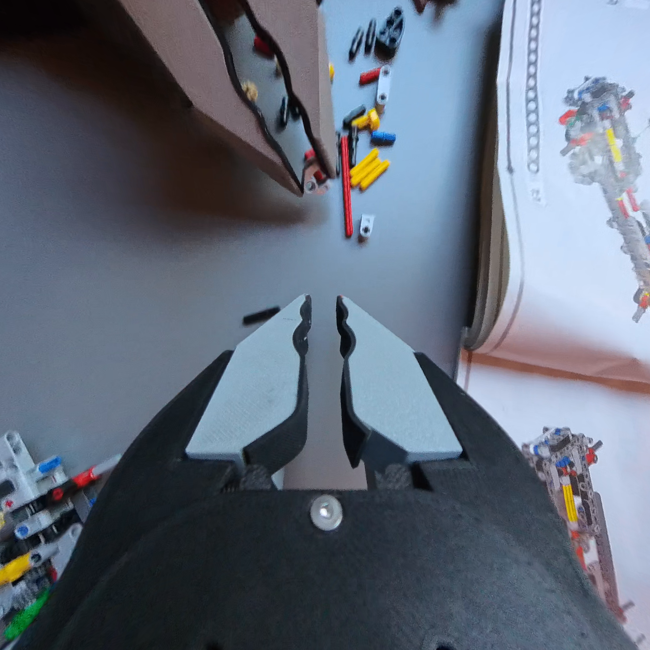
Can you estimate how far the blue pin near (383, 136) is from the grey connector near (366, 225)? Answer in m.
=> Just about 0.058 m.
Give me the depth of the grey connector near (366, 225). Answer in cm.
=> Approximately 16.9 cm.
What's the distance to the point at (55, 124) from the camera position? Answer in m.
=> I'd estimate 0.177 m.
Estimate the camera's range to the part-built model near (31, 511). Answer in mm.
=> Roughly 147 mm from the viewpoint.
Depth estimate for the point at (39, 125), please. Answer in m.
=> Somewhere near 0.177 m.
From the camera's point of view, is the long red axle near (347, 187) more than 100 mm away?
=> Yes.
